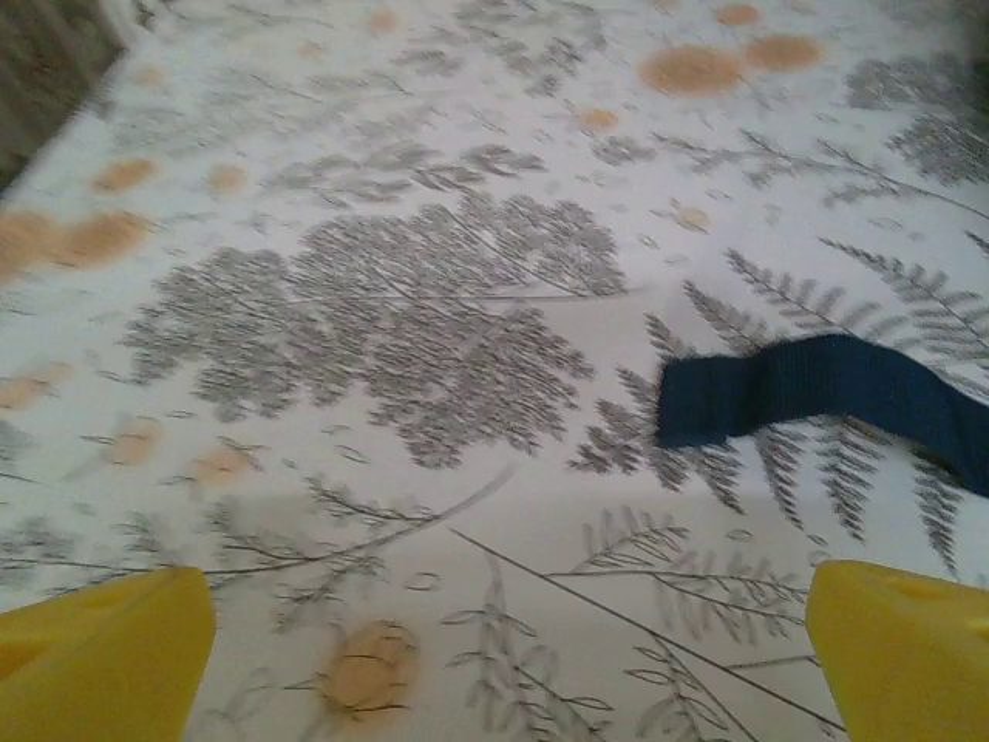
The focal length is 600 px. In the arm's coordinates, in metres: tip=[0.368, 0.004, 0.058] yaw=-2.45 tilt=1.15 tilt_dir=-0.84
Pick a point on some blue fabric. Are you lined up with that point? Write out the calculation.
Blue fabric: at (719, 398)
Spot straight below the gripper: (526, 659)
Gap right in the image ≈ 0.051 m
Gap up in the image ≈ 0.057 m
Image right, in the arm's axes = (cos(yaw), sin(yaw)) = (cos(-2.45), sin(-2.45)) = (-0.770, -0.638)
Image up, in the arm's axes = (-sin(yaw), cos(yaw)) = (0.638, -0.770)
Move = gap right × image right + gap up × image up = 0.051 × (-0.770, -0.638) + 0.057 × (0.638, -0.770) = (-0.003, -0.076) m
New position = tip + move = (0.368, 0.004) + (-0.003, -0.076) = (0.365, -0.072) m
Length of the move = √((-0.003)² + (-0.076)²) = 0.076 m
Lined up (within 0.02 m)? 0.076 ≥ 0.02, so no
